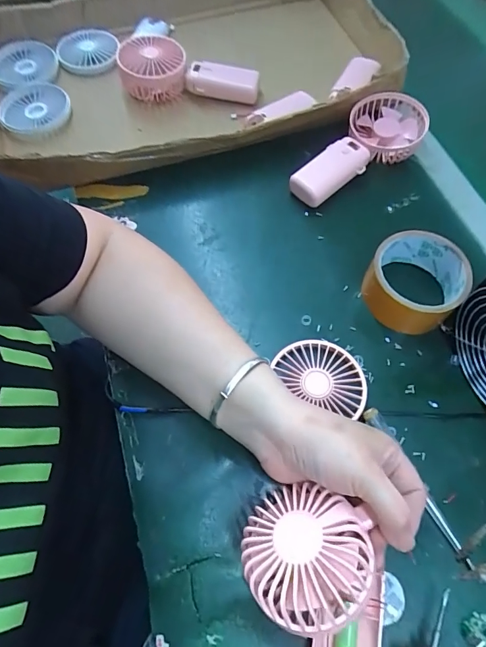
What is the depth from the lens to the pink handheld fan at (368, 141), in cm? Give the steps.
Edges: (412, 97), (312, 208)
True size parallel to the image plane: about 17.6 cm
Apparent size = sqrt((412 - 312)^2 + (208 - 97)^2) = 149 px
Focal length: about 400 px
Depth = focal length * true size / apparent size = 400 * 17.6 / 149 = 47.2 cm
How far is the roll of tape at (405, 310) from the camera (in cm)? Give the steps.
Edges: (362, 282), (472, 282)
True size parallel to the image plane: about 10.7 cm
Apparent size = 472 - 362 = 110 px
Depth = focal length * true size / apparent size = 400 * 10.7 / 110 = 38.9 cm
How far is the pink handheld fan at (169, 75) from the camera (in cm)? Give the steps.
Edges: (118, 68), (258, 72)
True size parallel to the image plane: about 18.1 cm
Apparent size = sqrt((258 - 118)^2 + (72 - 68)^2) = 140 px
Depth = focal length * true size / apparent size = 400 * 18.1 / 140 = 51.7 cm
